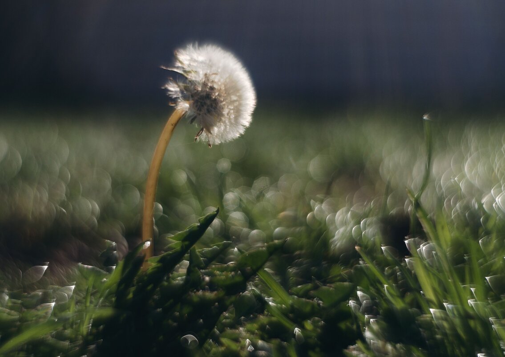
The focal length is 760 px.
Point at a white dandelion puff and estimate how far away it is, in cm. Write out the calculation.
Location: (204, 106)
Opposite edges: (143, 267), (228, 52)
Size in pixels = √((228 − 143)² + (267 − 52)²) = 231 px
True size ≈ 9.3 cm
Distance = focal length × true size ÷ size in pixels = 760 × 9.3 ÷ 231 = 30.6 cm
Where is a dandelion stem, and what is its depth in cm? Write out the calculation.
Location: (154, 180)
Opposite edges: (145, 267), (175, 111)
Size in pixels = √((175 − 145)² + (267 − 111)²) = 159 px
True size ≈ 6.4 cm
Distance = focal length × true size ÷ size in pixels = 760 × 6.4 ÷ 159 = 30.6 cm
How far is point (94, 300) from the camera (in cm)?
29.2
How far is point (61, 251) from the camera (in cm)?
38.8
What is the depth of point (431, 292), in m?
0.280
